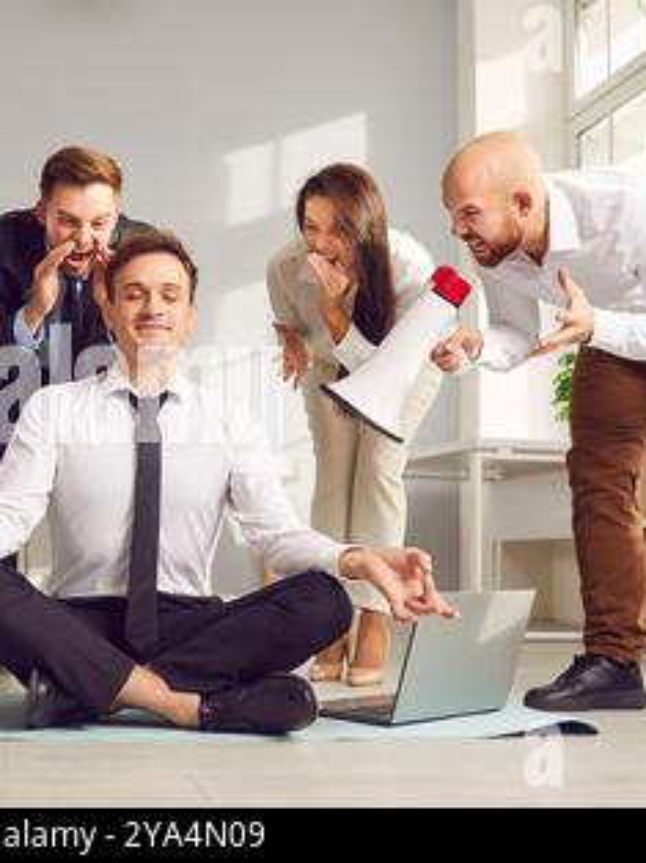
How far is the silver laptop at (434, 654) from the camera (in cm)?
198.6
